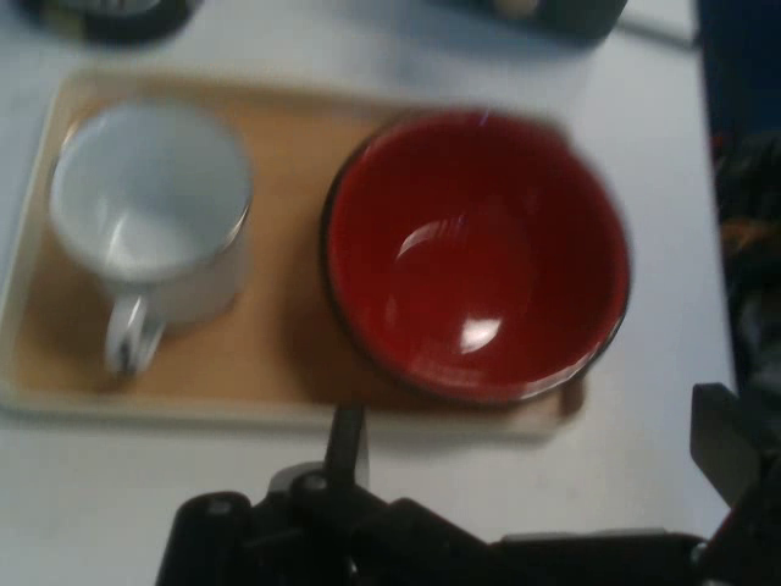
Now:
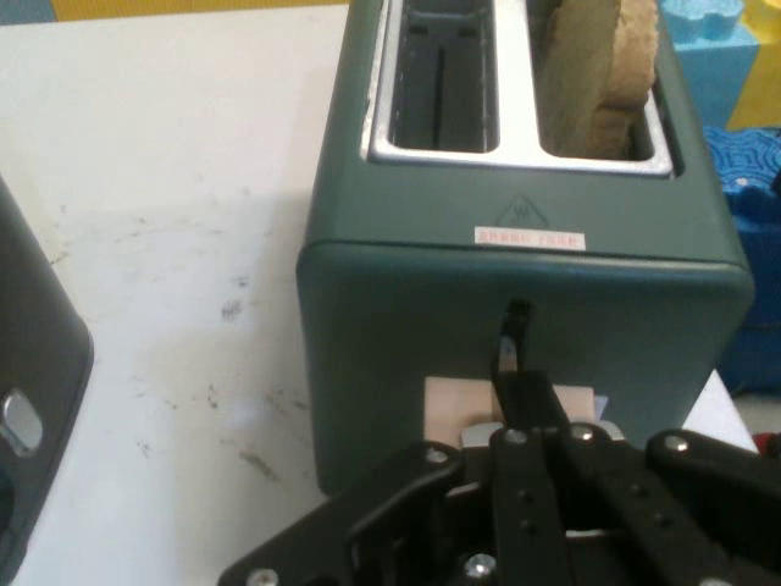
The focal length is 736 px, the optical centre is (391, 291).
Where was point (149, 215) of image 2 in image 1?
out of view
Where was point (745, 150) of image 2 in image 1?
out of view
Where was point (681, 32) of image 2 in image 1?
out of view
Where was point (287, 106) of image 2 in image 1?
out of view
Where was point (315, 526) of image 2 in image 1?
on the gripper
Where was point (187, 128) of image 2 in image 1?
out of view
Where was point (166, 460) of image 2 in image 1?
out of view
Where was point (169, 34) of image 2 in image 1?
out of view
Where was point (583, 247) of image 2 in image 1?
out of view
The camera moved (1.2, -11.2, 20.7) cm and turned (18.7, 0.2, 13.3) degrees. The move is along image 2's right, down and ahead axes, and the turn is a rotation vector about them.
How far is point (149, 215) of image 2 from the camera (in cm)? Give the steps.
Same point in image 1: out of view, so can't triangulate
Estimated depth ≈ 43.7 cm
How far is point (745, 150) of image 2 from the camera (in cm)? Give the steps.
Same point in image 1: out of view, so can't triangulate
Estimated depth ≈ 82.7 cm
